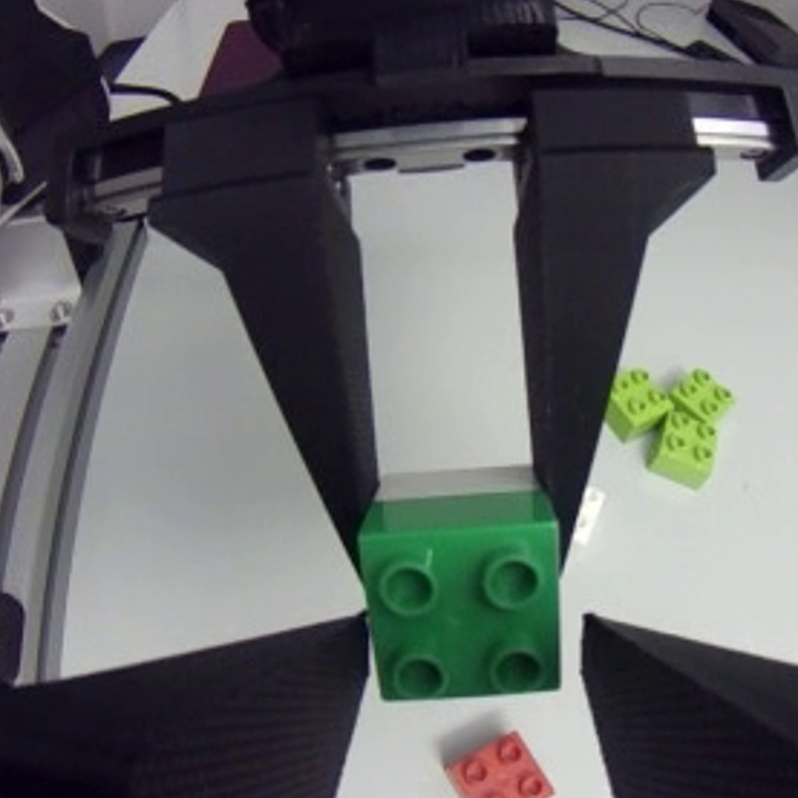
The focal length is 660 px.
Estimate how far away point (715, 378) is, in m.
0.398
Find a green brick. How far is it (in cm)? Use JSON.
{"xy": [462, 600], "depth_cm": 13.3}
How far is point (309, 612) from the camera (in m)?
0.279
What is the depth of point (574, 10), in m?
0.774
